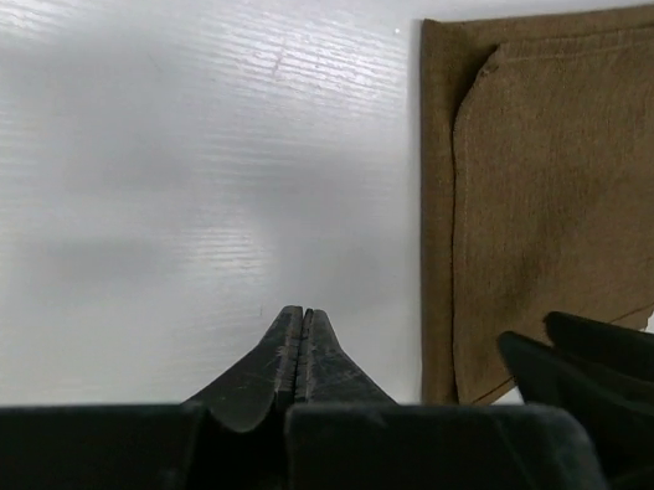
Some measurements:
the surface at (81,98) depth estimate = 17.6 cm.
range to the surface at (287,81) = 20.9 cm.
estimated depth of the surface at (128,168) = 19.1 cm.
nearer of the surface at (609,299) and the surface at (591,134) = The surface at (591,134).
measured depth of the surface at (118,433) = 3.2 cm.
